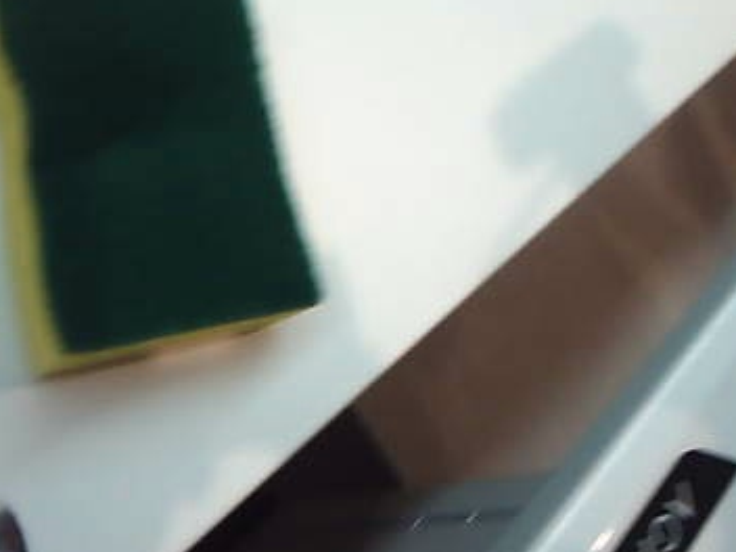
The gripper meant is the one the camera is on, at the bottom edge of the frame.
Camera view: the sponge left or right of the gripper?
left

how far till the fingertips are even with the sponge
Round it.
5 inches

